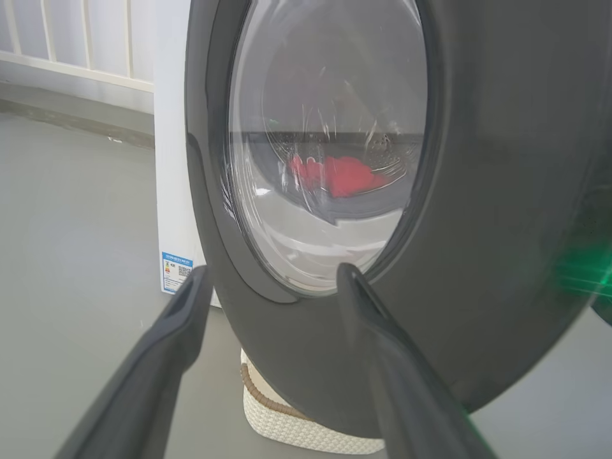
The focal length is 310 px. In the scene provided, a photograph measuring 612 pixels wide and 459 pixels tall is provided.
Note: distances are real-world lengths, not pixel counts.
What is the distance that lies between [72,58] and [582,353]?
177.5 centimetres

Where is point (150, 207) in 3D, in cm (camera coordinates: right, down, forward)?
(-47.0, -6.6, 89.8)

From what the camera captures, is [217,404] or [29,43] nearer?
[217,404]

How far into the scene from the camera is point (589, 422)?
68.5 centimetres

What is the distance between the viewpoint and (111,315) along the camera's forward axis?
0.609m

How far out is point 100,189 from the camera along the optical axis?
2.975 feet

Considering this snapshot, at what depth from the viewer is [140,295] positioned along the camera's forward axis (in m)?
0.665

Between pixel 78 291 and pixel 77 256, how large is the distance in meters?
0.112

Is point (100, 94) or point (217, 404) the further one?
point (100, 94)

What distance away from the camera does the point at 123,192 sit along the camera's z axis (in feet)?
3.036

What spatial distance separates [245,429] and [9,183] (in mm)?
969

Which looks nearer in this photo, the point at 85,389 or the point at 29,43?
the point at 85,389

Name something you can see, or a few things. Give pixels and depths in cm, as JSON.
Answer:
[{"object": "white railing", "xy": [56, 66], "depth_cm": 98.1}]

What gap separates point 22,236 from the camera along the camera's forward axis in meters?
0.699

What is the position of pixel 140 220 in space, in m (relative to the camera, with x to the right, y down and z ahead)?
(-0.474, -0.026, 0.848)

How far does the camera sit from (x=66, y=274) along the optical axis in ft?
2.150

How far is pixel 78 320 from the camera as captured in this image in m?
0.583

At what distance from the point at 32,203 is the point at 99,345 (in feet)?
1.764
